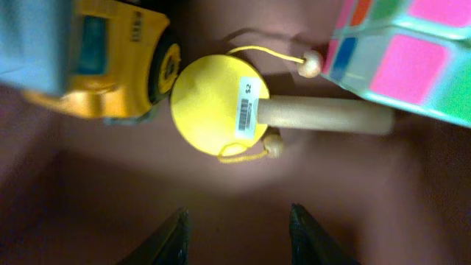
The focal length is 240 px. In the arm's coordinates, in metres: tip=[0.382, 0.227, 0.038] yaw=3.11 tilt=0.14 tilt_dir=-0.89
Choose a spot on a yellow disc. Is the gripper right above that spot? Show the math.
Yellow disc: at (204, 94)
Going straight down, the gripper lands at: (240, 167)
Gap right in the image ~ -0.017 m
Gap up in the image ~ 0.042 m
Image right, in the arm's axes = (cos(yaw), sin(yaw)) = (cos(3.11), sin(3.11)) = (-1.000, 0.032)
Image up, in the arm's axes = (-sin(yaw), cos(yaw)) = (-0.032, -1.000)
Move = gap right * image right + gap up * image up = -0.017 * (-1.000, 0.032) + 0.042 * (-0.032, -1.000) = (0.016, -0.043) m
Goal = tip + move = (0.382, 0.227) + (0.016, -0.043) = (0.398, 0.184) m
Length of the move = sqrt(0.016**2 + (-0.043)**2) = 0.046 m
Lined up (within 0.02 m)? 0.046 >= 0.02, so no
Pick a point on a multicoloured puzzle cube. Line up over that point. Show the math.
Multicoloured puzzle cube: at (398, 61)
Going straight down, the gripper lands at: (240, 167)
Gap right in the image ~ 0.043 m
Gap up in the image ~ 0.061 m
Image right, in the arm's axes = (cos(yaw), sin(yaw)) = (cos(3.11), sin(3.11)) = (-1.000, 0.032)
Image up, in the arm's axes = (-sin(yaw), cos(yaw)) = (-0.032, -1.000)
Move = gap right * image right + gap up * image up = 0.043 * (-1.000, 0.032) + 0.061 * (-0.032, -1.000) = (-0.045, -0.060) m
Goal = tip + move = (0.382, 0.227) + (-0.045, -0.060) = (0.337, 0.167) m
Length of the move = sqrt((-0.045)**2 + (-0.060)**2) = 0.075 m
Lined up to begin with (within 0.02 m)? 0.075 >= 0.02, so no
